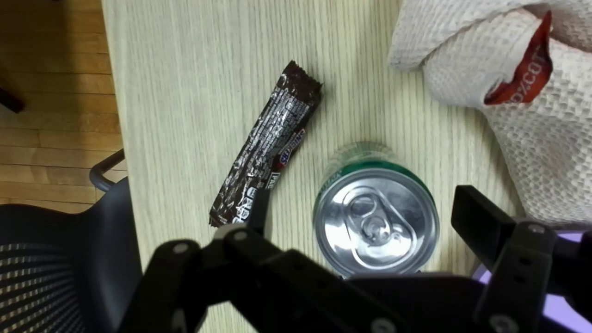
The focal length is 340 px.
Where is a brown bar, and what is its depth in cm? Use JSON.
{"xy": [267, 144], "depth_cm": 22.3}
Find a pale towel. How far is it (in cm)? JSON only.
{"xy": [553, 152], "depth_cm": 18.7}
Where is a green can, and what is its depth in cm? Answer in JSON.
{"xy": [377, 226], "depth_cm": 14.8}
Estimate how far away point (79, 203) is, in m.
1.122
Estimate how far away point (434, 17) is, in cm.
15.9
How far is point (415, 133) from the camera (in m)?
0.240
